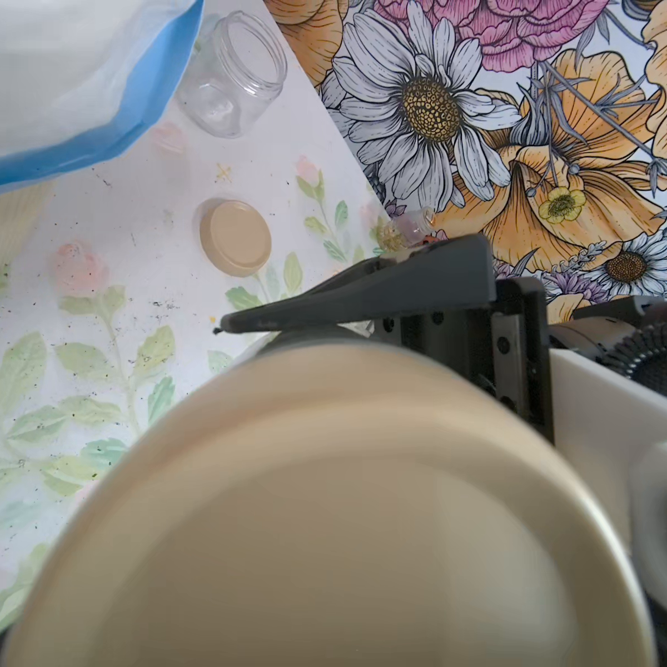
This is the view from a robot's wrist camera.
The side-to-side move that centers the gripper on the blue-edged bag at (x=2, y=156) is 12 cm left.
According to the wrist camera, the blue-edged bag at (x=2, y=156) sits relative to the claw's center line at 8 cm up.
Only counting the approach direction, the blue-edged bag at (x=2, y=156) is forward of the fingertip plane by 8 cm.
